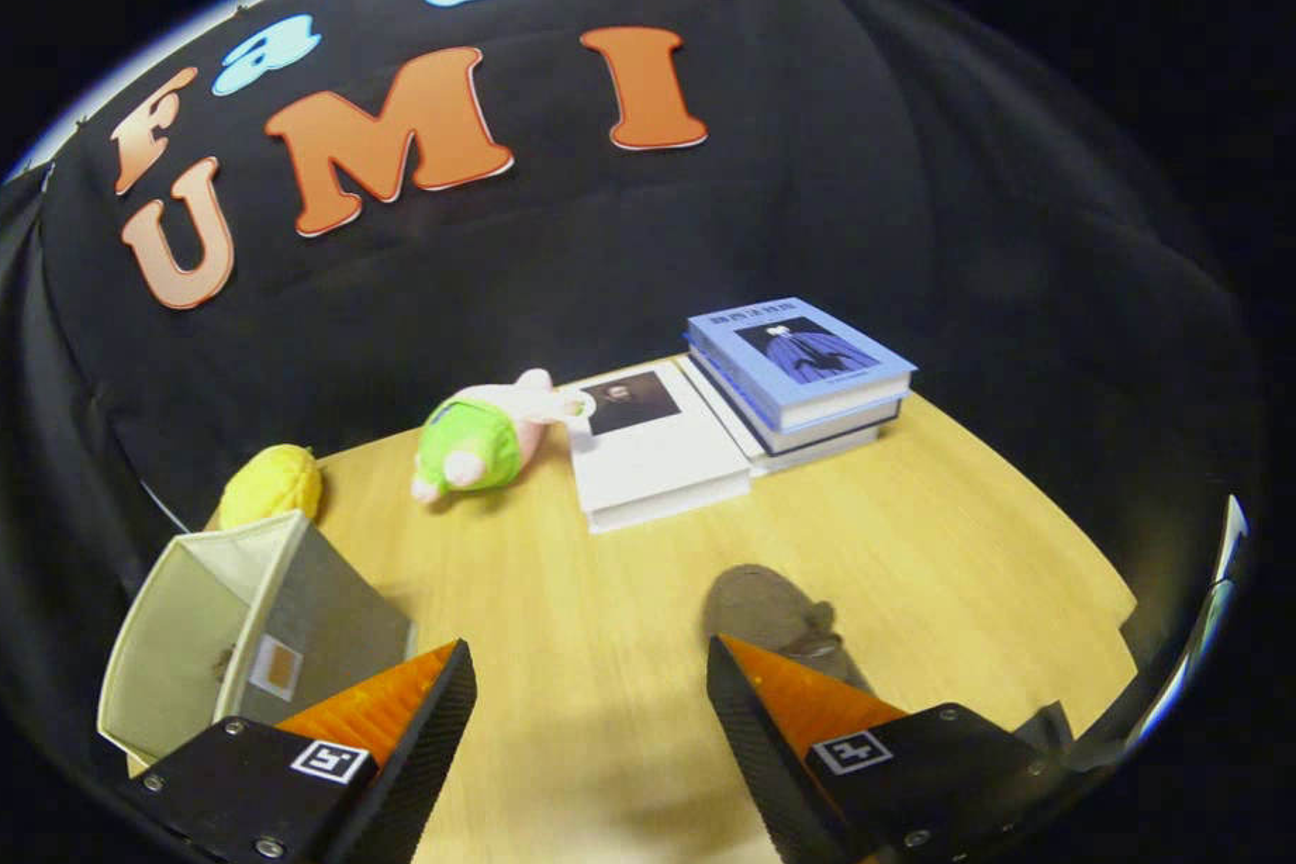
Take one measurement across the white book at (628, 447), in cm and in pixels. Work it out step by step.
True span ≈ 16.2 cm
Edge pixels: (572, 464), (719, 422)
Span in pixels = sqrt((719 - 572)^2 + (464 - 422)^2) = 153 px
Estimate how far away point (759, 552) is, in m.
0.361
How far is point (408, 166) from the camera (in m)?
0.520
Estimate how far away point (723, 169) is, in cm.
57.5
